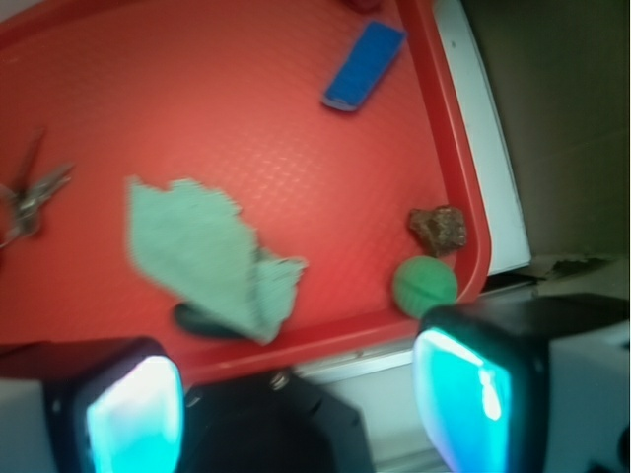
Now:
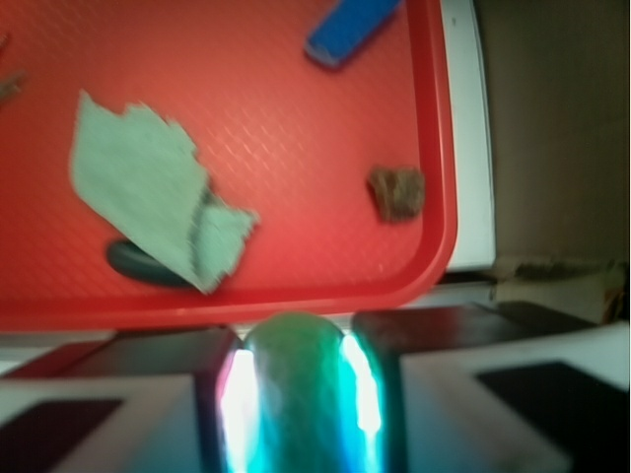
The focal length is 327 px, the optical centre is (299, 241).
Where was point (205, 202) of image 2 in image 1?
[258, 258]
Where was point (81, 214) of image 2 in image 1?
[146, 284]
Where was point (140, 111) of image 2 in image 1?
[185, 185]
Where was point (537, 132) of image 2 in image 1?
[552, 140]
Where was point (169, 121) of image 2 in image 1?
[212, 189]
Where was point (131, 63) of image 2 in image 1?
[167, 141]
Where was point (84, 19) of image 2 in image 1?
[116, 107]
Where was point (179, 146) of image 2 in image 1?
[224, 209]
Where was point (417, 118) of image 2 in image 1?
[435, 143]
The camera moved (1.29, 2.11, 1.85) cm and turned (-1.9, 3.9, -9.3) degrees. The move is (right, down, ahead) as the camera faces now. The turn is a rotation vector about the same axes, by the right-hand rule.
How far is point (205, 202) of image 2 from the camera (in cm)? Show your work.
Match in image 1: (258, 258)
Lens distortion: small
With the camera's turn undone = (258, 258) rotated by (1.9, -3.9, 9.3) degrees = (234, 239)
Disparity in y = 239 − 202 = 37 px
Pixels from centre = 239 − 241 = -2 px
Depth = (focal length × move down − pixels from centre × move ahead) ÷ disparity = (327 × 2.11 − (-2) × 1.85) ÷ 37 = (689.97 − (-3.7)) ÷ 37 = 693.67 ÷ 37 = 18.7 cm
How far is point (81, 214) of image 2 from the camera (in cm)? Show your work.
Match in image 1: (146, 284)
Lens distortion: too large to triangulate
Estimated depth ≈ 20.0 cm
